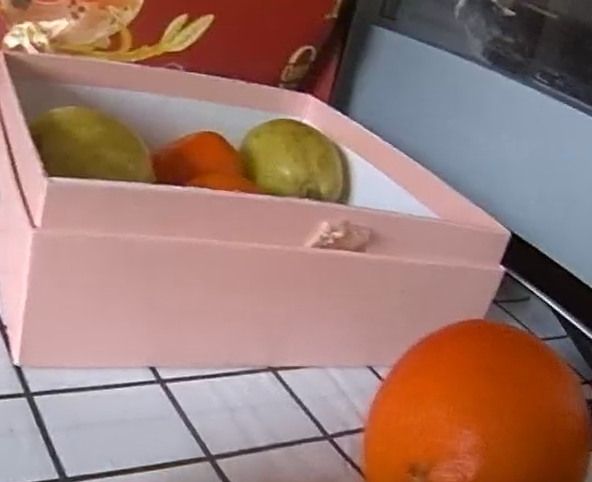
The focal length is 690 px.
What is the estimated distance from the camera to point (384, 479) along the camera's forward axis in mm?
178

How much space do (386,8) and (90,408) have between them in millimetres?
440

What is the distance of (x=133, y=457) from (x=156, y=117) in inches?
9.84

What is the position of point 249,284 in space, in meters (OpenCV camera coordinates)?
(-0.016, 0.015, 0.239)

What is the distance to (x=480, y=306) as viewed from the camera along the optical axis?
299 mm

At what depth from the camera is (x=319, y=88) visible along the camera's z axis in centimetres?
48.1

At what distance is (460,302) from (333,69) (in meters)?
0.24

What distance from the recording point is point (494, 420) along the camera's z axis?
16.9cm

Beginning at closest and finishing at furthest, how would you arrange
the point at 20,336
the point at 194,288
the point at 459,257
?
the point at 20,336, the point at 194,288, the point at 459,257

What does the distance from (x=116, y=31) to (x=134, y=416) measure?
259 mm

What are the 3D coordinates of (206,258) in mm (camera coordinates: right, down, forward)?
(-29, 6, 227)

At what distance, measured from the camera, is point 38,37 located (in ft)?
1.26

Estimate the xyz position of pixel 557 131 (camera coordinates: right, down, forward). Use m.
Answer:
(0.152, -0.066, 0.375)

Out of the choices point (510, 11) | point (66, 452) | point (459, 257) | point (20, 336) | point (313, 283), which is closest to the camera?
point (66, 452)

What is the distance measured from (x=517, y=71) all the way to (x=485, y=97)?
0.237 feet

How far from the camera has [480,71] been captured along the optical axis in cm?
42.0

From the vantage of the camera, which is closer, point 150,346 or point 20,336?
point 20,336

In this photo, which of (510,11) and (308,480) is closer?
(308,480)

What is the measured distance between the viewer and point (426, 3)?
531 millimetres

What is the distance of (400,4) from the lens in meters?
0.55

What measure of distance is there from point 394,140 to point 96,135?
26.5cm

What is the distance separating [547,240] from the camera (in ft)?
1.25

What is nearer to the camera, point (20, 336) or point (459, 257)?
point (20, 336)
